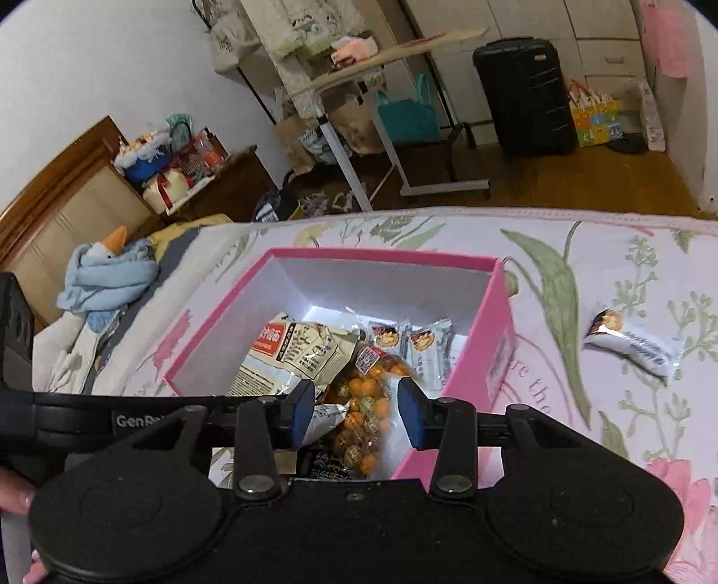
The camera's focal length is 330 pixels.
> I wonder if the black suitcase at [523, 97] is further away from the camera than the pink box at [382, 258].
Yep
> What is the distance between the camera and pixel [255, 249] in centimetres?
69.1 centimetres
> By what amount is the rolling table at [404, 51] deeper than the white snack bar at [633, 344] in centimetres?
45.7 centimetres
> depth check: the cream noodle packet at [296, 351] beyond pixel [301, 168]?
Nope
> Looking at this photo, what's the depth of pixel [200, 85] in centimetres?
126.2 centimetres
